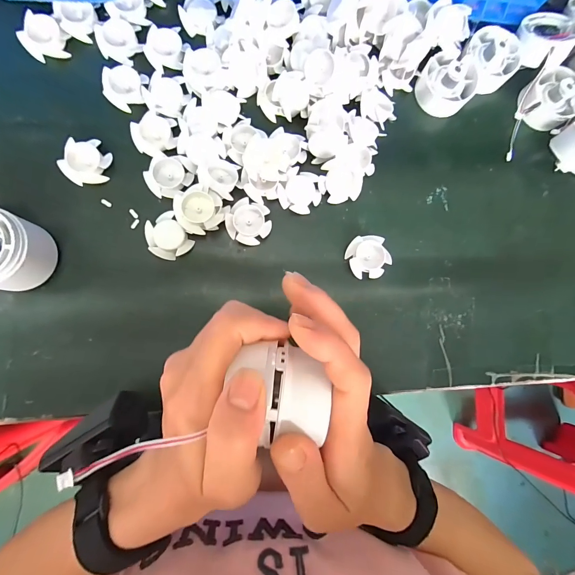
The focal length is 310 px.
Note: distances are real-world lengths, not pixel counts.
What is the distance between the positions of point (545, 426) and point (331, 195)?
1284 mm

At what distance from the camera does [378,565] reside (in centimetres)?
19.4

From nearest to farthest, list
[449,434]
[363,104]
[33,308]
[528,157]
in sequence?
[33,308]
[363,104]
[528,157]
[449,434]

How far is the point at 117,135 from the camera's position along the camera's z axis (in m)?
0.290

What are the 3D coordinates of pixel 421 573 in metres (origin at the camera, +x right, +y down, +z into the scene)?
(0.086, 0.183, 0.201)

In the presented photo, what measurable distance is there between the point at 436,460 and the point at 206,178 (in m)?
1.156

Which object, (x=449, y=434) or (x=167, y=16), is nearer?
(x=167, y=16)

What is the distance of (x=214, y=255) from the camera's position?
290 millimetres

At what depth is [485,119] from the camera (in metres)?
0.328

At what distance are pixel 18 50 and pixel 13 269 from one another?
0.703 feet

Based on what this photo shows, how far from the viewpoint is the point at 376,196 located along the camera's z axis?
31.1cm

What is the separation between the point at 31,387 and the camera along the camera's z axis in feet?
0.871

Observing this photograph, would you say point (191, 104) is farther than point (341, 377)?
Yes

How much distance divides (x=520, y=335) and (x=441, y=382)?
9.7cm

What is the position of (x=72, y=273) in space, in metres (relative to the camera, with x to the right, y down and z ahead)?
(-0.191, -0.012, 0.278)

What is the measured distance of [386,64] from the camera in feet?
1.015

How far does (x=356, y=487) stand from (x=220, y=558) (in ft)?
0.359

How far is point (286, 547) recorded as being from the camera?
0.677 feet

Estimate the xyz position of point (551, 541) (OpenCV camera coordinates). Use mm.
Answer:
(881, 848, 1047)

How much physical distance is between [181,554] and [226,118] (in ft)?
1.117

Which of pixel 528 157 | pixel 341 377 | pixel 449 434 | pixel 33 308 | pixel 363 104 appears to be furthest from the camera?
pixel 449 434

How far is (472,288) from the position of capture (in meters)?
0.308

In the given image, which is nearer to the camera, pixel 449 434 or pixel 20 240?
pixel 20 240
